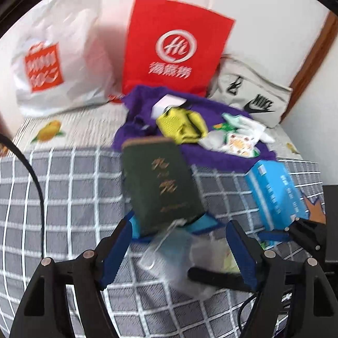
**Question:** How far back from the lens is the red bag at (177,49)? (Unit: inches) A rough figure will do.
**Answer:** 11 inches or so.

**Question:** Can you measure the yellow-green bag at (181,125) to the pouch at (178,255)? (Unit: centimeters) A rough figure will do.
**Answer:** Around 20 centimeters.

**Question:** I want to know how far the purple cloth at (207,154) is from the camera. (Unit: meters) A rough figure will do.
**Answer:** I'd say 0.27 meters.

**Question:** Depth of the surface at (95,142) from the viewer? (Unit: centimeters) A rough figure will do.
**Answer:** 27 centimeters from the camera.

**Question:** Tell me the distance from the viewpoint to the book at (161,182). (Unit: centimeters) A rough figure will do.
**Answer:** It's about 18 centimeters away.

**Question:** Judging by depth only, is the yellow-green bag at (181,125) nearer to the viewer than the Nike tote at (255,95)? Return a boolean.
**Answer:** True

